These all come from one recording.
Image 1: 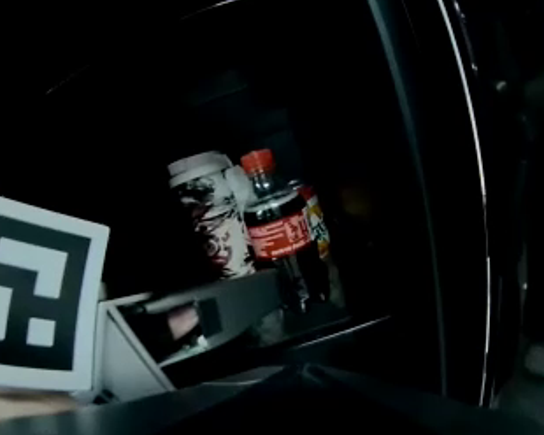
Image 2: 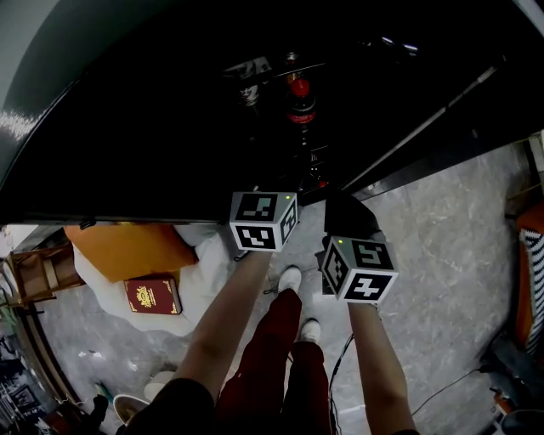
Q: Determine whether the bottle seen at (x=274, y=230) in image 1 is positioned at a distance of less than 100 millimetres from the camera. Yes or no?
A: no
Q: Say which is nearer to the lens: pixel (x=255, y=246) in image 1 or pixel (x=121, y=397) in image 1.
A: pixel (x=121, y=397) in image 1
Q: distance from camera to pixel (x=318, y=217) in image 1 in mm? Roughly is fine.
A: 358 millimetres
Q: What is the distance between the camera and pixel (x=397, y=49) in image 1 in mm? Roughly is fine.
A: 88 millimetres
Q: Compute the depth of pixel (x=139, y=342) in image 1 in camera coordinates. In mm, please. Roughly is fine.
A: 97 millimetres
